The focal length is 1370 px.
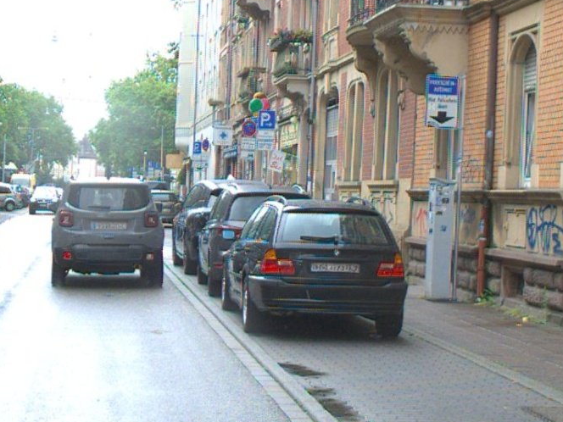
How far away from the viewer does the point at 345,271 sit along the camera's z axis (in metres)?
14.4

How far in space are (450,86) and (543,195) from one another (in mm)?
3214

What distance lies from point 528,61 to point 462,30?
194 centimetres

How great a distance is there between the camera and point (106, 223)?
2080 cm

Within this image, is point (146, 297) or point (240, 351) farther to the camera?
point (146, 297)

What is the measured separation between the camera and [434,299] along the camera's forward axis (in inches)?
785

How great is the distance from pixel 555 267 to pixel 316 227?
420 centimetres

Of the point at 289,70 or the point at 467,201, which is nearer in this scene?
the point at 467,201

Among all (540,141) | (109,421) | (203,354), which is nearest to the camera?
(109,421)

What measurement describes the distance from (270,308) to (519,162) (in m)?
6.27

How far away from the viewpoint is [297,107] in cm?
3964

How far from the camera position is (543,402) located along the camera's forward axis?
34.0ft

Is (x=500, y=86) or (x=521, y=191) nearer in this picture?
(x=521, y=191)

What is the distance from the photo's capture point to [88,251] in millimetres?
20680

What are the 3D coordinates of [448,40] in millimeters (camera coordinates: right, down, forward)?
(2540, -2499, 21270)

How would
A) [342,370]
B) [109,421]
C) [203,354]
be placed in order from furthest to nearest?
[203,354] > [342,370] > [109,421]

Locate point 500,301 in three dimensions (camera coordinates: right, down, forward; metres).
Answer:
(3.04, 1.19, 19.53)

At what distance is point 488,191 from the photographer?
66.3ft

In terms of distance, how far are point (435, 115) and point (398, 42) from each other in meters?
3.02

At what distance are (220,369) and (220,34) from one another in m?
52.8

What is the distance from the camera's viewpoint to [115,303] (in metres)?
17.9

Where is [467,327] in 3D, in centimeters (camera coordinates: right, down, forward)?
(213, 128, 1611)

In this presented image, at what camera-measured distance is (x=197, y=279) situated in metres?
23.2
